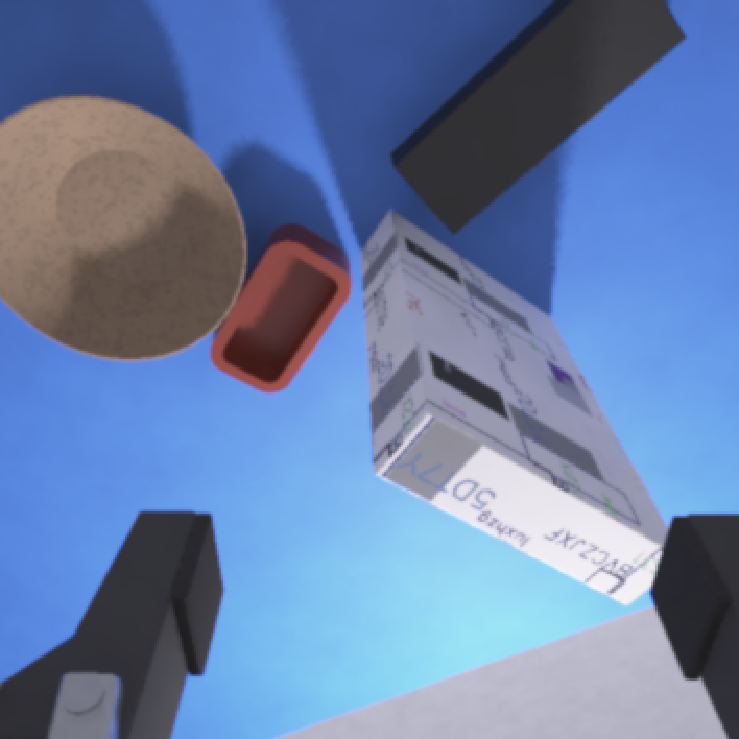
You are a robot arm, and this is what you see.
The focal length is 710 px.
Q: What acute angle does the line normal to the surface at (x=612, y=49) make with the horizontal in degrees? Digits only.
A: 90
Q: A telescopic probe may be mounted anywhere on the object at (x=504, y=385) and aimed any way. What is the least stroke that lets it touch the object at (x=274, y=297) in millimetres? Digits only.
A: 9
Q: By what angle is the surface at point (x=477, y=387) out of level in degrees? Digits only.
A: 90
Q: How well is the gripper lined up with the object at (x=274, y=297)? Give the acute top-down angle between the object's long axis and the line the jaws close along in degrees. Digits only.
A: 57
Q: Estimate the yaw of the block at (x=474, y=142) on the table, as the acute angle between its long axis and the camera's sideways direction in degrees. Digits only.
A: 42
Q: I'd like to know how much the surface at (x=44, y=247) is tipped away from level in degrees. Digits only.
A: 44
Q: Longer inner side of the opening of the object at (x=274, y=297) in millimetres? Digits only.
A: 87
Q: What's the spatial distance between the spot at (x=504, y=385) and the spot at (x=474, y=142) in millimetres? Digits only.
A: 153
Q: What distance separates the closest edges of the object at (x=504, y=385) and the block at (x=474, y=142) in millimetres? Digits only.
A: 15
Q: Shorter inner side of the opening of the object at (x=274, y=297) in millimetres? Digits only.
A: 41
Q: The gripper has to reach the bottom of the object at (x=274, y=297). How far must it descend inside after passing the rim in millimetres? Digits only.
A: 24
